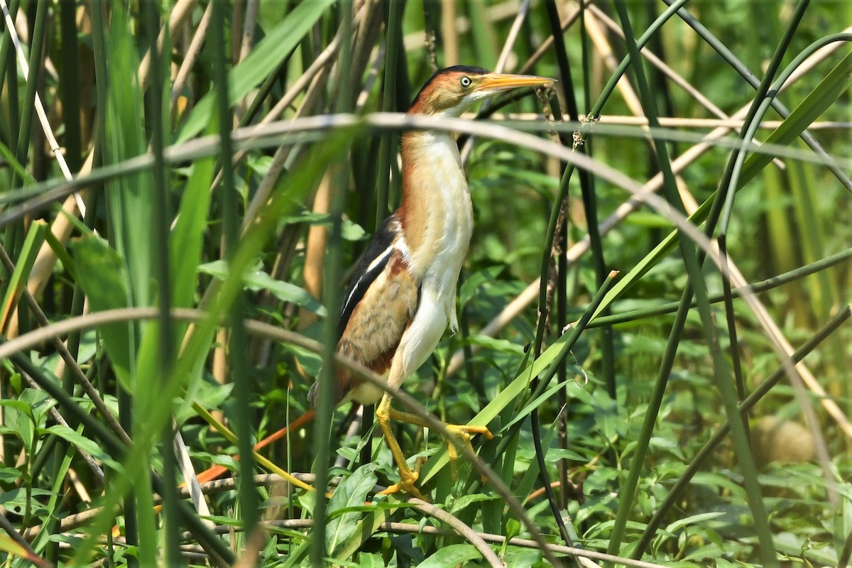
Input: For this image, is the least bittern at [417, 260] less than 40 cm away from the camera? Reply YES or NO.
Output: NO
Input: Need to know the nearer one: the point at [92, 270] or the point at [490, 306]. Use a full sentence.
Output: When the point at [92, 270] and the point at [490, 306] are compared by distance to the camera, the closer is the point at [92, 270].
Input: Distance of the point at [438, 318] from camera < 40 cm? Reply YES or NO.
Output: NO
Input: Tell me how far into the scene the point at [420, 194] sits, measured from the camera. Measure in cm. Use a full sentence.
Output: Judging by eye, the point at [420, 194] is 76.1 cm from the camera.
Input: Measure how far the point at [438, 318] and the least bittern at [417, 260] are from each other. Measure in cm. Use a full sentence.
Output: A string stretched from the point at [438, 318] to the least bittern at [417, 260] would measure 3.6 cm.
